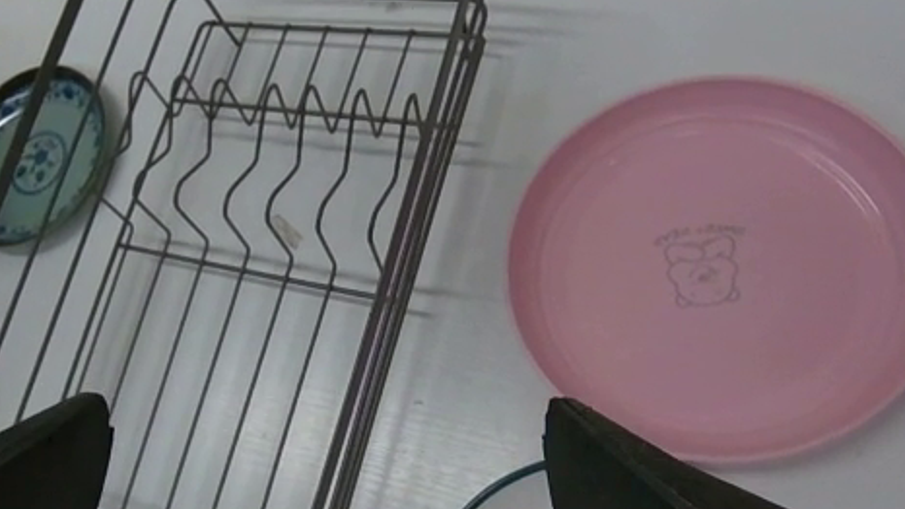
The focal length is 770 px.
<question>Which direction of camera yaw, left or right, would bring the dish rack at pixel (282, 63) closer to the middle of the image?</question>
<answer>left</answer>
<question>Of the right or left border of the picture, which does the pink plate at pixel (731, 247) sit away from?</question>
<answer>left</answer>
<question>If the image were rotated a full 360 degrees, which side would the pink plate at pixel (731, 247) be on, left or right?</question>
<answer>right</answer>
